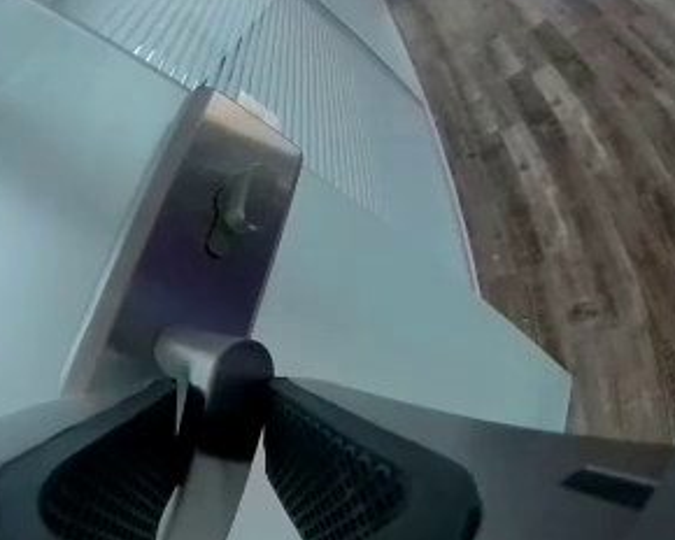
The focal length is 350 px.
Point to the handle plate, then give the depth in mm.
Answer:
(212, 229), 130 mm

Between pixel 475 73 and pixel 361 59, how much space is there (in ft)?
1.829

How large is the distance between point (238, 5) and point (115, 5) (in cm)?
36.4

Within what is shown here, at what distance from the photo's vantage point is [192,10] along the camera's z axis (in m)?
0.513

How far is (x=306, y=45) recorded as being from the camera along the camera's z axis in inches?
32.60

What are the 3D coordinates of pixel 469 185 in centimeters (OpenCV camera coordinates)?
(45.9, -27.6, 122.7)

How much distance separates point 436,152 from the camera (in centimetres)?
132.3

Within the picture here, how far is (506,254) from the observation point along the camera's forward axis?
106.2 cm

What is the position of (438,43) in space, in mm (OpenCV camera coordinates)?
(563, -1070, 1575)

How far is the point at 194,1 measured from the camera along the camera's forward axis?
52.9 centimetres

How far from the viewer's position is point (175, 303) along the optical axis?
4.80 inches

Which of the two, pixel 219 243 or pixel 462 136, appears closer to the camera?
pixel 219 243

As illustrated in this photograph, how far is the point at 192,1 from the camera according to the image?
0.522 meters

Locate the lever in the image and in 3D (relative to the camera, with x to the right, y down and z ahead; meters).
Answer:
[222, 373], at (-0.031, 0.031, 0.097)

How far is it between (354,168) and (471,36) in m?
1.213

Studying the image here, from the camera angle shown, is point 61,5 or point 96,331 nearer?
point 96,331

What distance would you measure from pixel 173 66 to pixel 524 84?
125.8 centimetres

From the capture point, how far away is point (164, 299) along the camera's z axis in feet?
0.389

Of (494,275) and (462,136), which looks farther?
(462,136)
